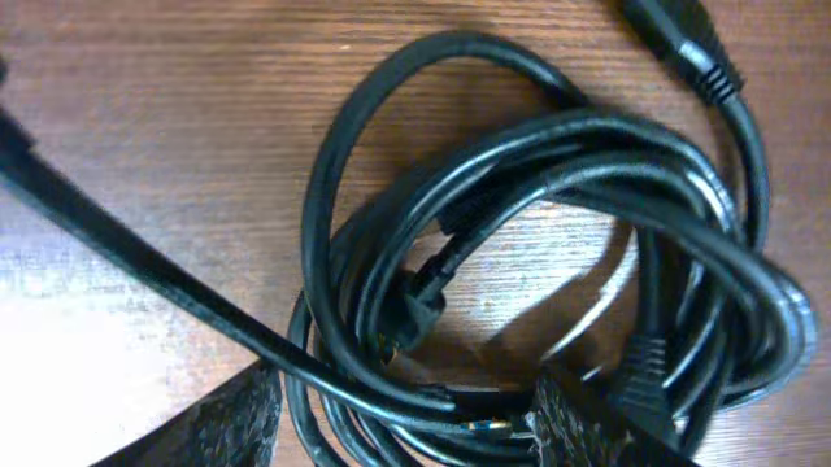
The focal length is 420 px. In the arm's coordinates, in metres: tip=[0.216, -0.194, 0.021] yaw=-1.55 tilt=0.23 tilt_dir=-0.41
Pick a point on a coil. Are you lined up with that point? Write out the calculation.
Coil: pixel (520, 234)
Where the gripper would land: (406, 340)
Gap right in the picture ~ 0.034 m
Gap up in the picture ~ 0.026 m
Picture right, in the arm's axes = (cos(yaw), sin(yaw)) = (cos(-1.55), sin(-1.55)) = (0.021, -1.000)
Picture up, in the arm's axes = (-sin(yaw), cos(yaw)) = (1.000, 0.021)
Move = gap right * picture right + gap up * picture up = 0.034 * (0.021, -1.000) + 0.026 * (1.000, 0.021) = (0.027, -0.033) m
Target = tip + move = (0.216, -0.194) + (0.027, -0.033) = (0.243, -0.227) m
Distance to move = sqrt(0.027**2 + (-0.033)**2) = 0.043 m
Lined up (within 0.02 m)? 0.043 >= 0.02, so no
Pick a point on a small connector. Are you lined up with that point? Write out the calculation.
Small connector: pixel (416, 305)
Where the gripper would land: (406, 340)
Gap right in the picture ~ 0.002 m
Gap up in the picture ~ 0.010 m
Picture right, in the arm's axes = (cos(yaw), sin(yaw)) = (cos(-1.55), sin(-1.55)) = (0.021, -1.000)
Picture up, in the arm's axes = (-sin(yaw), cos(yaw)) = (1.000, 0.021)
Move = gap right * picture right + gap up * picture up = 0.002 * (0.021, -1.000) + 0.010 * (1.000, 0.021) = (0.010, -0.002) m
Target = tip + move = (0.216, -0.194) + (0.010, -0.002) = (0.226, -0.196) m
Distance to move = sqrt(0.010**2 + (-0.002)**2) = 0.010 m
Lined up (within 0.02 m)? 0.010 < 0.02, so yes
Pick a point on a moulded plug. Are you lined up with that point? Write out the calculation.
Moulded plug: pixel (675, 40)
Where the gripper would land: (406, 340)
Gap right in the picture ~ 0.069 m
Gap up in the picture ~ 0.079 m
Picture right, in the arm's axes = (cos(yaw), sin(yaw)) = (cos(-1.55), sin(-1.55)) = (0.021, -1.000)
Picture up, in the arm's axes = (-sin(yaw), cos(yaw)) = (1.000, 0.021)
Move = gap right * picture right + gap up * picture up = 0.069 * (0.021, -1.000) + 0.079 * (1.000, 0.021) = (0.080, -0.067) m
Target = tip + move = (0.216, -0.194) + (0.080, -0.067) = (0.296, -0.261) m
Distance to move = sqrt(0.080**2 + (-0.067)**2) = 0.104 m
Lined up (within 0.02 m)? 0.104 >= 0.02, so no
